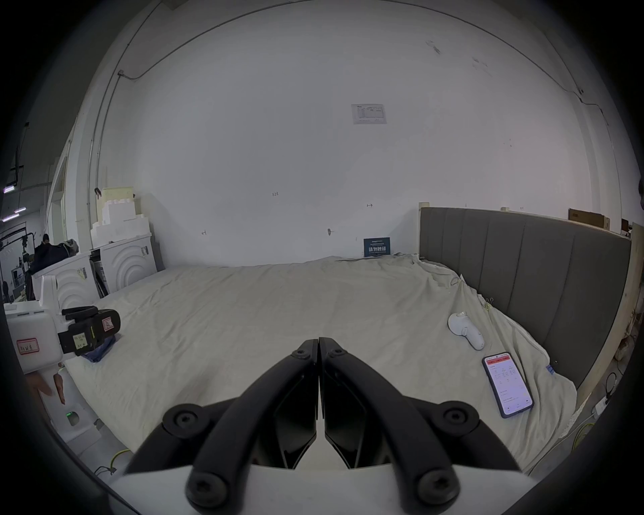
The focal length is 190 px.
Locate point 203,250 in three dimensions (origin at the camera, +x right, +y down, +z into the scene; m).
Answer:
(-0.954, -0.060, 1.341)

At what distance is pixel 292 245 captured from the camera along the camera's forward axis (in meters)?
1.267

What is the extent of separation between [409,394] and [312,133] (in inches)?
53.14

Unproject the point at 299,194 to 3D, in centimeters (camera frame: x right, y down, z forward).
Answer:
(-14.6, -40.8, 118.5)

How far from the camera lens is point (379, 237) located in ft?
3.954

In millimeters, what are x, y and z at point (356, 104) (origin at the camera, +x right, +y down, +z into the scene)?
(227, -1022, 991)

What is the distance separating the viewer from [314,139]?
3.553 feet

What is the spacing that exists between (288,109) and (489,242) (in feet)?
4.458

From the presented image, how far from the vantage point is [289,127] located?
106.9 cm

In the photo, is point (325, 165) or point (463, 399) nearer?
point (463, 399)

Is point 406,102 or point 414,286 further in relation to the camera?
point 406,102

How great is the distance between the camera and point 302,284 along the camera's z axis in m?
0.826

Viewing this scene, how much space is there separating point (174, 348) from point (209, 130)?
1.499 m

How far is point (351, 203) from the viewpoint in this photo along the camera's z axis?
3.839 feet

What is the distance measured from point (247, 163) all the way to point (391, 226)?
1064mm

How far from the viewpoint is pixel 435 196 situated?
3.598ft

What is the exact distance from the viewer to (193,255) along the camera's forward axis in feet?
4.464

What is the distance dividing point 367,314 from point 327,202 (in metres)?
0.833

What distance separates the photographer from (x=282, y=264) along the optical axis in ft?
3.813

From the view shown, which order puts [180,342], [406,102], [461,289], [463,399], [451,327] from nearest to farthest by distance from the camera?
[463,399]
[451,327]
[180,342]
[461,289]
[406,102]

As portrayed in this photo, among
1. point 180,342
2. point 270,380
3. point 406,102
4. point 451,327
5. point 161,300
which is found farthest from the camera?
point 406,102

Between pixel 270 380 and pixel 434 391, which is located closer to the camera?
pixel 270 380

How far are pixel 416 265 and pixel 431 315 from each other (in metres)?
0.399
